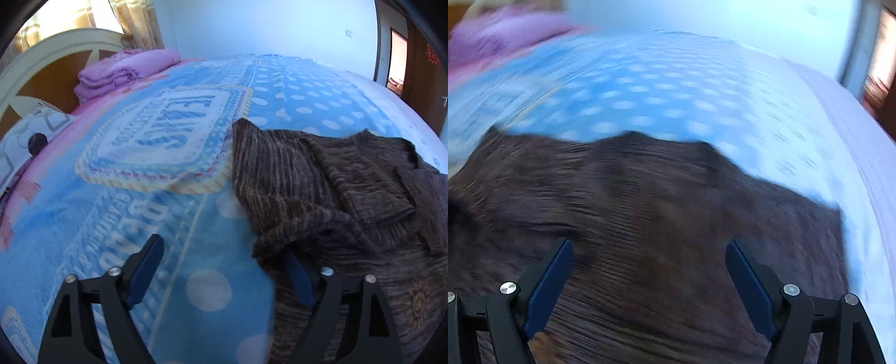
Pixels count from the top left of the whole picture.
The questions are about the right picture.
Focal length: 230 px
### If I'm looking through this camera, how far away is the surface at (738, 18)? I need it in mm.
Approximately 1526 mm

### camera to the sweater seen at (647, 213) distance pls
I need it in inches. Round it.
Approximately 8 in

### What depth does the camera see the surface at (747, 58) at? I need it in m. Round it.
Approximately 0.72 m

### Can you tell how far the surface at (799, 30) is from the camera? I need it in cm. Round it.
Approximately 144 cm

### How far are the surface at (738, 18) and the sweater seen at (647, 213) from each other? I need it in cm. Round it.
Approximately 200 cm

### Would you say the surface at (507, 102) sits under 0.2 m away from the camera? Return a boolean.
False

